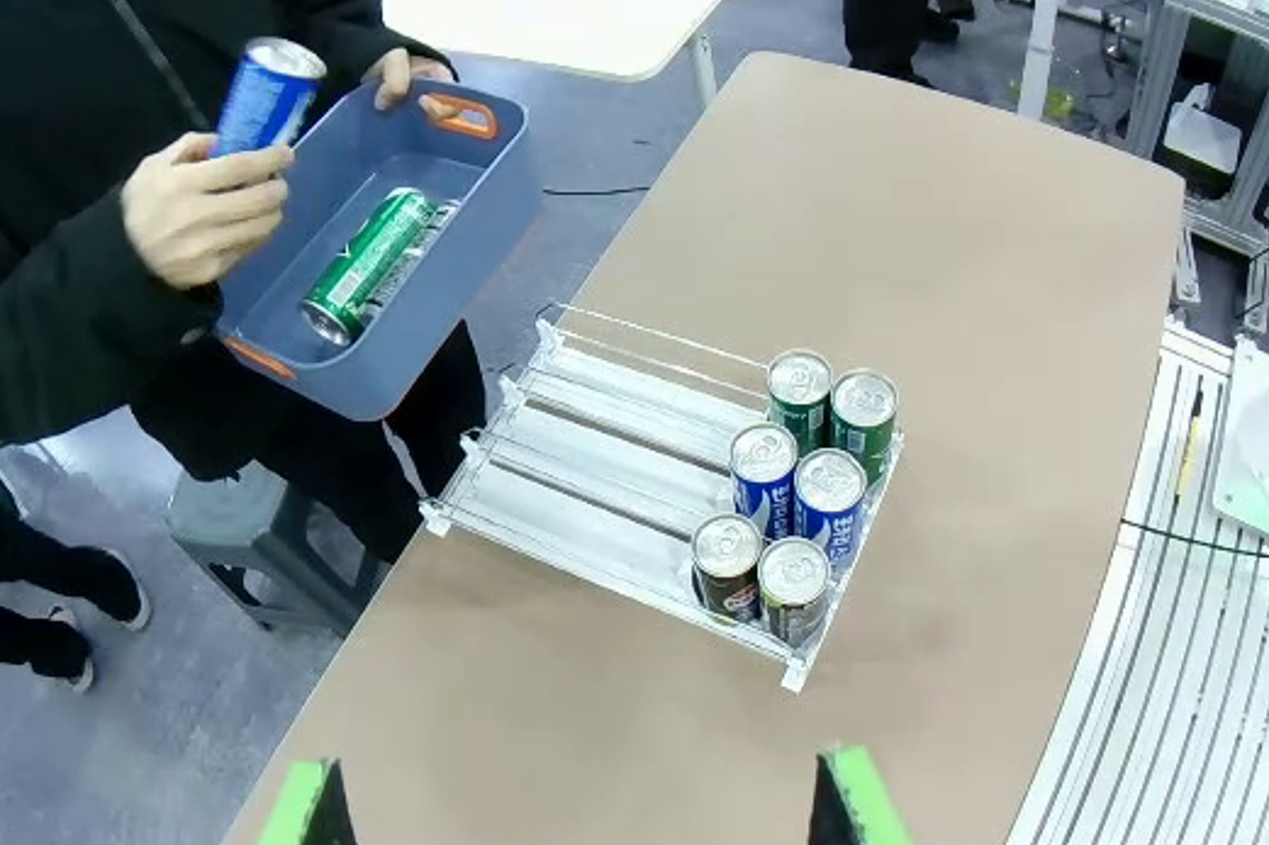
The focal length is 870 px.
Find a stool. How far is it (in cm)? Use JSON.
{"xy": [235, 527], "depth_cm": 147.6}
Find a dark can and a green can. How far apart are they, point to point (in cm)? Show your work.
Dark can: at (729, 541), depth ≈ 63.2 cm
Green can: at (344, 303), depth ≈ 65.2 cm
Gap across the image ≈ 34.5 cm
Depth gap = 65.2 − 63.2 = 2.0 cm
Total distance = √(gap across the image² + depth gap²) = √(34.5² + 2.0²) = 34.6 cm
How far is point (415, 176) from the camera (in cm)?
75.2
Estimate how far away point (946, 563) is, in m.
0.713
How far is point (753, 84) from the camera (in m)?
1.028
